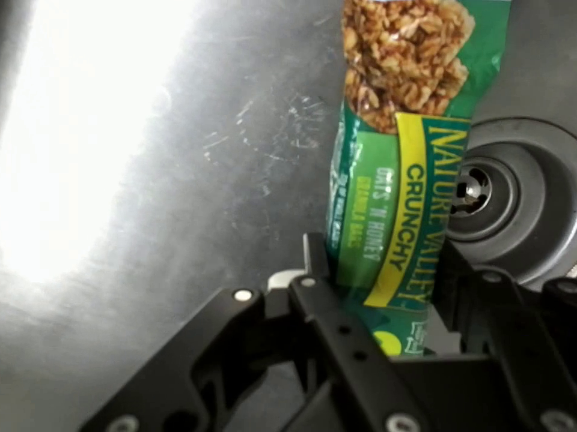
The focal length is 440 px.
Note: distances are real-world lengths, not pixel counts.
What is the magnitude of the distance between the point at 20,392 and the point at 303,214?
0.172 metres

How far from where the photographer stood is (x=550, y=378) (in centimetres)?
7.8

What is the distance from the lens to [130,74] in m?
0.200

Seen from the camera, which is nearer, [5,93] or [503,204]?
[5,93]

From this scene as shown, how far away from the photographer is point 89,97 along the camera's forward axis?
0.668 feet

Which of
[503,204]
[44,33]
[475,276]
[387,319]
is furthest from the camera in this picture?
[503,204]

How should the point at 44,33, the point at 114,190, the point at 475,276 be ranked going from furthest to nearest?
1. the point at 114,190
2. the point at 44,33
3. the point at 475,276

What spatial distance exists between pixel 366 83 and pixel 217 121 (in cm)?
10.0

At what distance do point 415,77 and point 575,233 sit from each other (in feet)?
0.595

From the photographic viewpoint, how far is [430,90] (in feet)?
0.413

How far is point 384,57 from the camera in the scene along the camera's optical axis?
0.125 metres

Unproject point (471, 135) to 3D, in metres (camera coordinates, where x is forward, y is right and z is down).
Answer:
(0.219, 0.092, -0.040)

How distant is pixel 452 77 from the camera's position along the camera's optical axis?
0.409 feet

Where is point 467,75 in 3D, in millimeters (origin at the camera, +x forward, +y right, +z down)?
(125, 51, -40)

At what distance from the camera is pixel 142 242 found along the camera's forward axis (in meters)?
0.234

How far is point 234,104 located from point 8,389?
184 mm

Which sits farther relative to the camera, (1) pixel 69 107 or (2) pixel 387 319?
(1) pixel 69 107

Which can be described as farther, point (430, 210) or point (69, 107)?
point (69, 107)

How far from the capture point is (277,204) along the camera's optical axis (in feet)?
0.749

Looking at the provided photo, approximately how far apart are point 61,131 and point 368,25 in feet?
0.513

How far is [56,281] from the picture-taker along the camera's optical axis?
0.787 feet

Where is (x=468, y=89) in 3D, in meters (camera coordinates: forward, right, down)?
(0.126, 0.052, -0.037)

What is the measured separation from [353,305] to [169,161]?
0.121 meters
